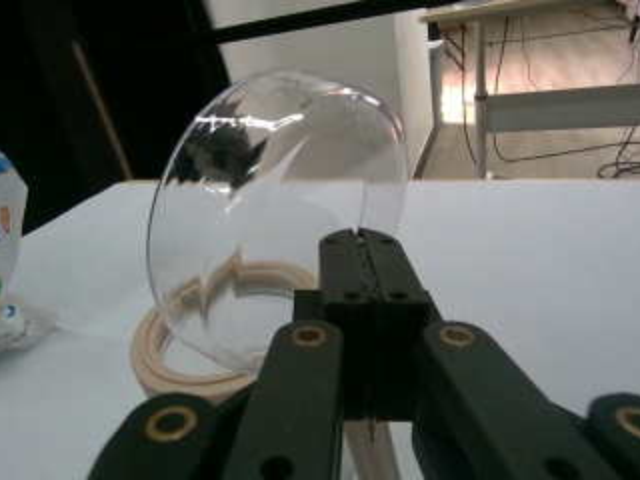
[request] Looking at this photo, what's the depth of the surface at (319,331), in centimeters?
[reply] 7.3 centimeters
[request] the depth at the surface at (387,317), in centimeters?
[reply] 7.9 centimeters
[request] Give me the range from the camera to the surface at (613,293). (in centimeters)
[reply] 27.8 centimeters
